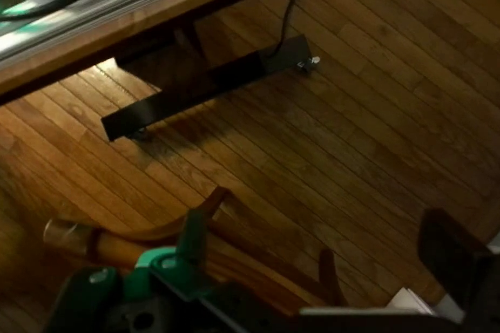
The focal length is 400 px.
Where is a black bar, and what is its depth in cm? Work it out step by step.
Pixel: (252, 66)
Opposite edges: (105, 130), (308, 44)
Span in the image = sqrt((308 - 105)^2 + (130 - 44)^2) = 220 px
True span ≈ 63.7 cm
Depth = focal length * true span / span in the image = 400 * 63.7 / 220 = 115.8 cm
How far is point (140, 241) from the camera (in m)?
0.32
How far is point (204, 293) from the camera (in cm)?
9.4
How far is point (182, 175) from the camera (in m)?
1.29
